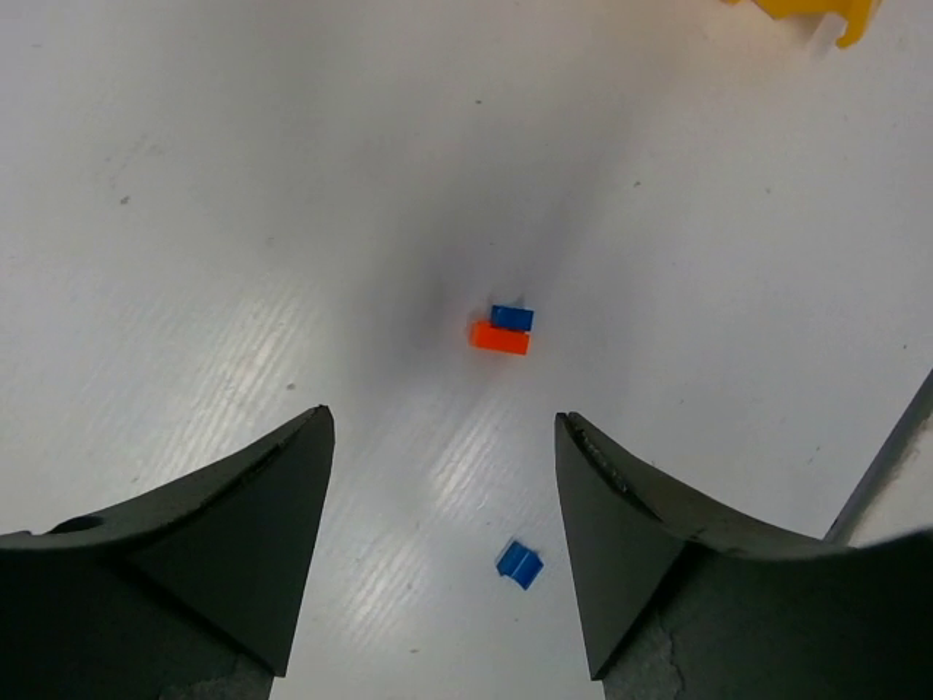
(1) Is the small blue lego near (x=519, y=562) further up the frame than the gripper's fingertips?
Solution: No.
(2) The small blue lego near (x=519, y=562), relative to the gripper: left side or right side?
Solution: Right, I think.
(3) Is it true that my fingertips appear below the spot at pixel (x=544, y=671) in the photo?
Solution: No.
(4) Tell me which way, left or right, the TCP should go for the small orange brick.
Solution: From what I can see, right.
